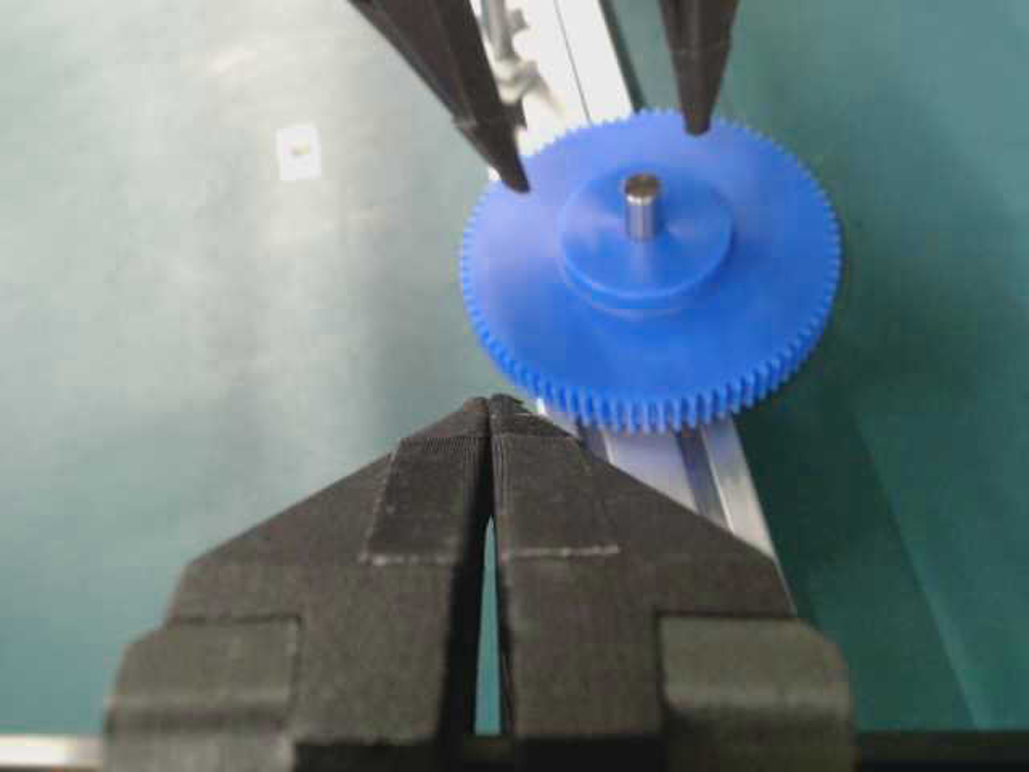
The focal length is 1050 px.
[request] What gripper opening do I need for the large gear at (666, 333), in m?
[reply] Around 0.116 m.
